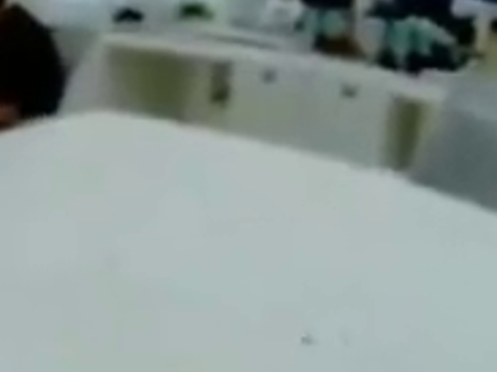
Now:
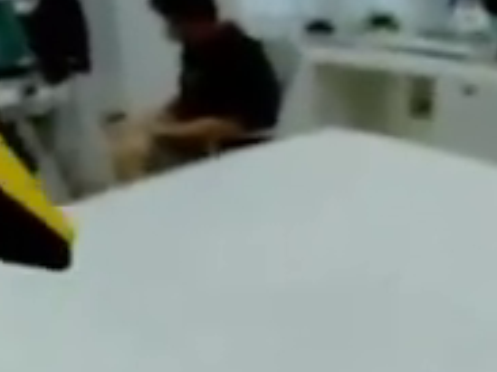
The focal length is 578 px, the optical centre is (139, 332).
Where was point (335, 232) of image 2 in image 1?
[56, 218]
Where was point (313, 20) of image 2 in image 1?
[123, 9]
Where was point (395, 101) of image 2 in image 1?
[194, 88]
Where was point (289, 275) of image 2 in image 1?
out of view
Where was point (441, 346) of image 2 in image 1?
[146, 349]
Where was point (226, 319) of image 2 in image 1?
out of view
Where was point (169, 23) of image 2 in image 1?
out of view
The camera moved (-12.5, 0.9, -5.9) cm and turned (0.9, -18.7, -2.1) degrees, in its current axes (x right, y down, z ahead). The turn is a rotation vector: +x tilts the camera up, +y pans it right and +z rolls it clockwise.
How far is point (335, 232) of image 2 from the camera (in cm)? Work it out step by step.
In image 1: (56, 218)
Lens distortion: too large to triangulate
Estimated depth ≈ 67.9 cm
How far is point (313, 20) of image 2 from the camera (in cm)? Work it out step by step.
In image 1: (123, 9)
Lens distortion: too large to triangulate
Estimated depth ≈ 474.8 cm
